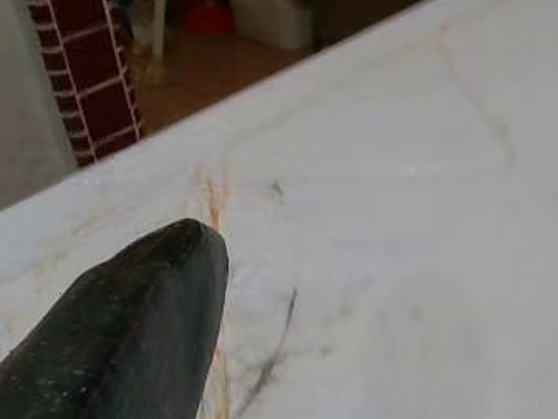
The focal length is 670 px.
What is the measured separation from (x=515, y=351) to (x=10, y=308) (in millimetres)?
137

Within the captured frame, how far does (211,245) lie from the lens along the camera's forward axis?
0.324ft

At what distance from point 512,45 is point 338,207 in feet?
0.52

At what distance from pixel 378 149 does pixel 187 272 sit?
0.560ft

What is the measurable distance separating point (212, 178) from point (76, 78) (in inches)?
16.25

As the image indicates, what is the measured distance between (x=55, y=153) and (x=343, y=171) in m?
0.47

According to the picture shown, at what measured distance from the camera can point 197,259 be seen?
0.09 meters

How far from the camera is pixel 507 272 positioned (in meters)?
0.19

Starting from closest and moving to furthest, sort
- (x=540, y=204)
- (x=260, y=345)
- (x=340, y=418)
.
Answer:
(x=340, y=418) → (x=260, y=345) → (x=540, y=204)

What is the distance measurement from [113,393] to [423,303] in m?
0.13

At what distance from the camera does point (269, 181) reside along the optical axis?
0.781ft

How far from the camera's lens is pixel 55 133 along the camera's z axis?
64.2cm

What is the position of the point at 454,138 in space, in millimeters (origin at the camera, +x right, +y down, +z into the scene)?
(68, -27, 252)

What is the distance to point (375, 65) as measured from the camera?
310 mm

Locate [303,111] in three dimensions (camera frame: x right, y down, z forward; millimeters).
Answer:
(11, -40, 276)

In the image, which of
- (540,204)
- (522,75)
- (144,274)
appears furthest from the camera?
(522,75)

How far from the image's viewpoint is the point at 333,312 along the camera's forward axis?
182 mm

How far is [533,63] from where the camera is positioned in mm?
302

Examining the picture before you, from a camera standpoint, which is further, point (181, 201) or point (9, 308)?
point (181, 201)

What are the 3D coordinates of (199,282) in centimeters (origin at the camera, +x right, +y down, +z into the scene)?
(-1.0, 1.0, 9.2)

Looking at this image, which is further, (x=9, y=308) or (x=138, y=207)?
(x=138, y=207)

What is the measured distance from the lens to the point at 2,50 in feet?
1.93

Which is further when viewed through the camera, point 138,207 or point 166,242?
point 138,207
